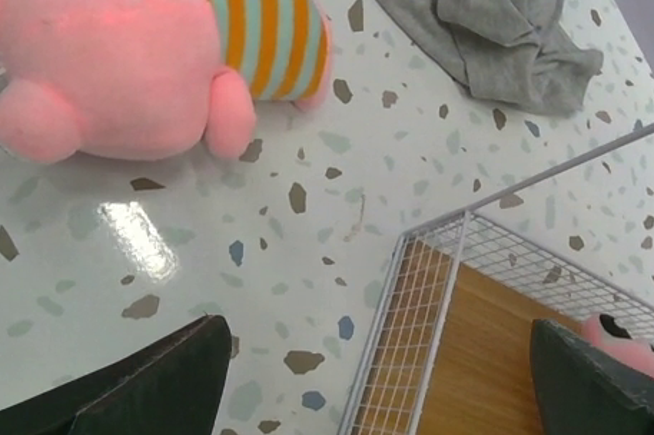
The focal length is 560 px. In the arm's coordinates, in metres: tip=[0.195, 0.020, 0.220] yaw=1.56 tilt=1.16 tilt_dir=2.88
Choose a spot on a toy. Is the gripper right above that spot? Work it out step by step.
Toy: pixel (138, 56)
Going straight down, the gripper lands at: (209, 368)
Gap right in the picture ≈ -0.061 m
Gap up in the picture ≈ 0.136 m
Picture right, in the arm's axes = (cos(yaw), sin(yaw)) = (cos(1.56), sin(1.56)) = (0.011, 1.000)
Picture up, in the arm's axes = (-sin(yaw), cos(yaw)) = (-1.000, 0.011)
Move = gap right × picture right + gap up × picture up = -0.061 × (0.011, 1.000) + 0.136 × (-1.000, 0.011) = (-0.137, -0.060) m
Target = tip + move = (0.195, 0.020) + (-0.137, -0.060) = (0.058, -0.040) m
Length of the move = √((-0.137)² + (-0.060)²) = 0.150 m
Lined up (within 0.02 m)? 0.150 ≥ 0.02, so no
